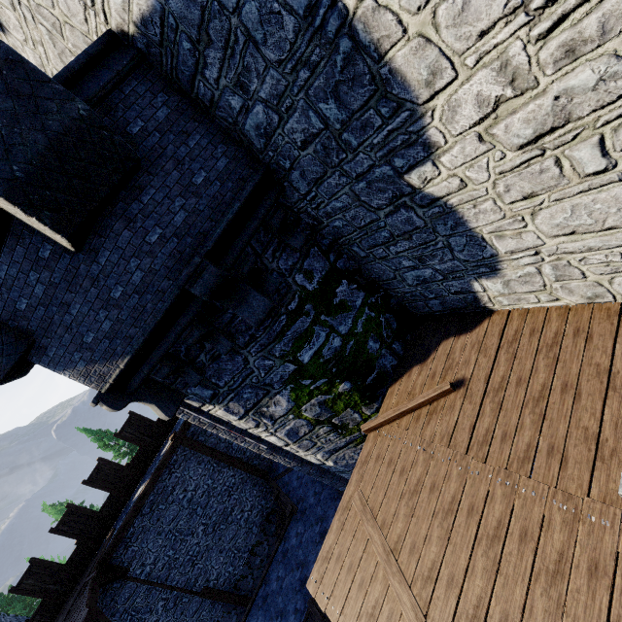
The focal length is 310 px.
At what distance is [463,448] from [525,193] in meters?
3.54

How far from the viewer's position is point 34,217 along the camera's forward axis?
10.8 ft

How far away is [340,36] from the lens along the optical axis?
2924 mm

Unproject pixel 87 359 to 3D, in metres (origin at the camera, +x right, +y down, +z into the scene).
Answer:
(-3.72, 0.80, 5.18)

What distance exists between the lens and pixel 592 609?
2.87m

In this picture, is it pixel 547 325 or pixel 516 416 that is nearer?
pixel 516 416

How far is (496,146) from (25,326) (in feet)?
22.1

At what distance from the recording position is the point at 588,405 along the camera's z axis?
147 inches

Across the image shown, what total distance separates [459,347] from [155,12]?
6450 mm

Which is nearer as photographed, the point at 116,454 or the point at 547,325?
the point at 547,325

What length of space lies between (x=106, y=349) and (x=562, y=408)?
21.8ft

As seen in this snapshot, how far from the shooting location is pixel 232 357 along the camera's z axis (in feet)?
19.2

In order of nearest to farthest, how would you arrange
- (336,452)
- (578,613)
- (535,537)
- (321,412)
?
(578,613)
(535,537)
(321,412)
(336,452)

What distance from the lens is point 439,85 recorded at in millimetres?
2891

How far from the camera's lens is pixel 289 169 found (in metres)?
4.86

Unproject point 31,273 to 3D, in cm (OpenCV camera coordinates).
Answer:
(-387, -52, 431)

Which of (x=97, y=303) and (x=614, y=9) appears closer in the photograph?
(x=614, y=9)

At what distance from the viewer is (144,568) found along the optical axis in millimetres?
12758

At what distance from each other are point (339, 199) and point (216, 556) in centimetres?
1652

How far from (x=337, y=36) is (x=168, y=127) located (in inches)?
105

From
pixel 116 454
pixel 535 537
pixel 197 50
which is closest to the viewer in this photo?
pixel 535 537

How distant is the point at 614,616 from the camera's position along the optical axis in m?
2.76

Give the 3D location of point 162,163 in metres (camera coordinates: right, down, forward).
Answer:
(-2.04, -2.03, 4.29)
